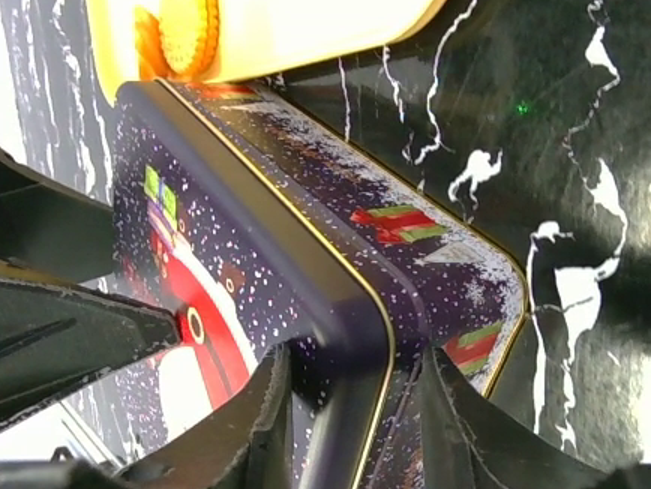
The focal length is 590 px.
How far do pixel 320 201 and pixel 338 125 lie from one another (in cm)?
6.8

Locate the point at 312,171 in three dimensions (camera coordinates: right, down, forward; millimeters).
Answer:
(-4, -22, 185)

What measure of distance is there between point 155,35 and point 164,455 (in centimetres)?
27.2

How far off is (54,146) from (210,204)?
0.467 m

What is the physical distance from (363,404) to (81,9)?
0.424 meters

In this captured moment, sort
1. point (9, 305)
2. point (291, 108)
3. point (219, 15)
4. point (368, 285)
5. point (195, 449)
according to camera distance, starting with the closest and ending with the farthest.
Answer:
point (195, 449) → point (368, 285) → point (9, 305) → point (291, 108) → point (219, 15)

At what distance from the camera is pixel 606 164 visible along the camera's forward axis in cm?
14.3

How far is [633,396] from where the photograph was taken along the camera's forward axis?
145 millimetres

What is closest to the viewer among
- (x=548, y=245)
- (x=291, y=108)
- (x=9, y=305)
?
(x=548, y=245)

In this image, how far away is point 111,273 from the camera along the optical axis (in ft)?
0.960

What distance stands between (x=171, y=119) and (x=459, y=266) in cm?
11.2

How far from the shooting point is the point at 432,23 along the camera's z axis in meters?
0.183

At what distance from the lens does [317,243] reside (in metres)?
0.149

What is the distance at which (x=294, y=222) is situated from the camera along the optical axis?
15.6 cm

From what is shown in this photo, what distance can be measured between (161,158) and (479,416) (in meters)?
0.147

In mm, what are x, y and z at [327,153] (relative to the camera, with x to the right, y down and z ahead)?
(1, -31, 207)

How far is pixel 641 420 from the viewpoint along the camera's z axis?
0.471 feet

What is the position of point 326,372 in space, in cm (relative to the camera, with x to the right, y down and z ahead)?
(0.0, 2.8, 12.9)

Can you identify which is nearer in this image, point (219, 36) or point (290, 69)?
point (290, 69)

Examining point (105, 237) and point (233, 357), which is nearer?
point (233, 357)

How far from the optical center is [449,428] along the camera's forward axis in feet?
0.296

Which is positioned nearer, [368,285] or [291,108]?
[368,285]

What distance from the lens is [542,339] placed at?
16.6 centimetres
